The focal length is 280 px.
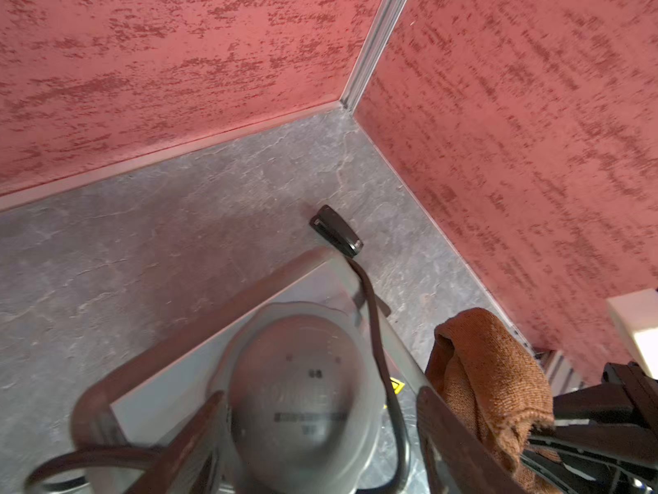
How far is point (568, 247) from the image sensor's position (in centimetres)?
51.5

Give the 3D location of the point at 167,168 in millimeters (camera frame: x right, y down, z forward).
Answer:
(-275, -124, 464)

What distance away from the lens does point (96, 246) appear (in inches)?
15.06

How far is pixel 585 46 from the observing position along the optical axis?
399 mm

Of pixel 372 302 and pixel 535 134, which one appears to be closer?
pixel 372 302

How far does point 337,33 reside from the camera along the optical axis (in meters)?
0.54

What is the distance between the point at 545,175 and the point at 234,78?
1.846 feet

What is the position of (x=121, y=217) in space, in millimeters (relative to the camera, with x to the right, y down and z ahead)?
(-312, -42, 409)

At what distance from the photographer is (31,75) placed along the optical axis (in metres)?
0.29

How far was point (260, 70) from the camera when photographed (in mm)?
487

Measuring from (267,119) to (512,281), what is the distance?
0.63m

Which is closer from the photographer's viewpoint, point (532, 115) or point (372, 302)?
point (372, 302)

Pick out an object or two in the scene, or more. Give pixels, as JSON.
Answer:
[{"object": "rounded grey dome", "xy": [302, 385]}, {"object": "black cord", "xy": [374, 341]}]

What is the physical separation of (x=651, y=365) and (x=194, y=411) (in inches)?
8.72

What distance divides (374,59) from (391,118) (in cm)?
12.6

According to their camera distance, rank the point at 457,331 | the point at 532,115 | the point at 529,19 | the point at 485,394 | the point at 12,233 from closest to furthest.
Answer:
the point at 485,394 → the point at 457,331 → the point at 12,233 → the point at 529,19 → the point at 532,115

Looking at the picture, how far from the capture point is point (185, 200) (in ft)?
1.49

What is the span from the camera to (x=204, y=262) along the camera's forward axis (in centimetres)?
42.7
